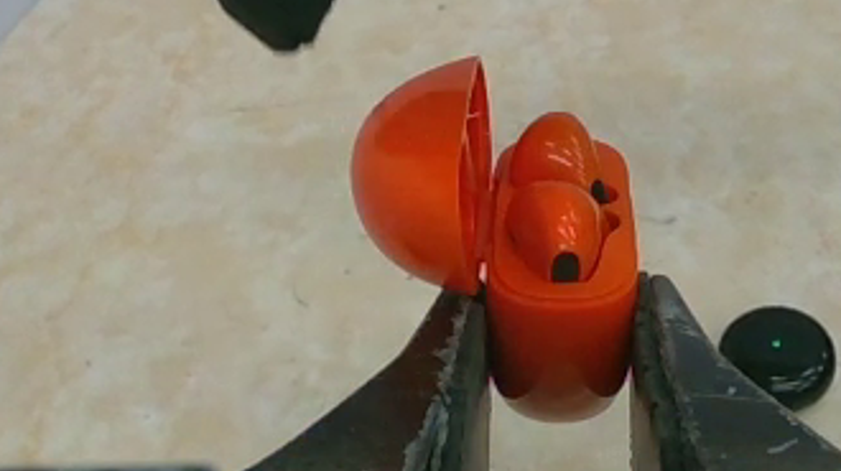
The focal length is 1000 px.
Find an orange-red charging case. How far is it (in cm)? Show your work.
Location: (431, 197)
Endpoints: (403, 85), (629, 355)
Size in the image = √((629 - 403)² + (355 - 85)²) = 352 px
True size ≈ 4.7 cm
Distance from the camera = focal length × true size / size in the image = 1000 × 4.7 / 352 = 13.4 cm
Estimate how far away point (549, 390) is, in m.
0.13
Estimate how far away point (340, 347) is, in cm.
47.6
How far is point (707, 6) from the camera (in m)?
0.63
